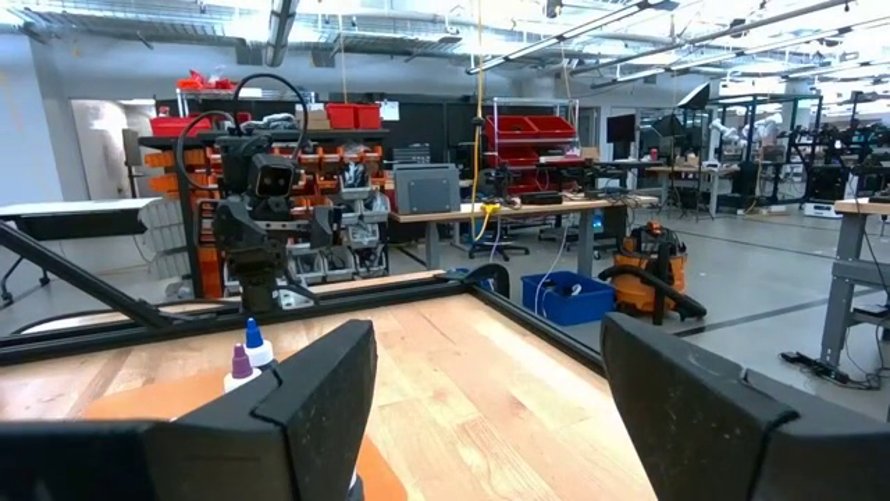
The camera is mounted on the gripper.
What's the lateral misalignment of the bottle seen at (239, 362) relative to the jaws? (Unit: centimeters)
From here, 18.9 centimeters left.
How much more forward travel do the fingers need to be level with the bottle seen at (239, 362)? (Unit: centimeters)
Looks like 22.6 centimeters.
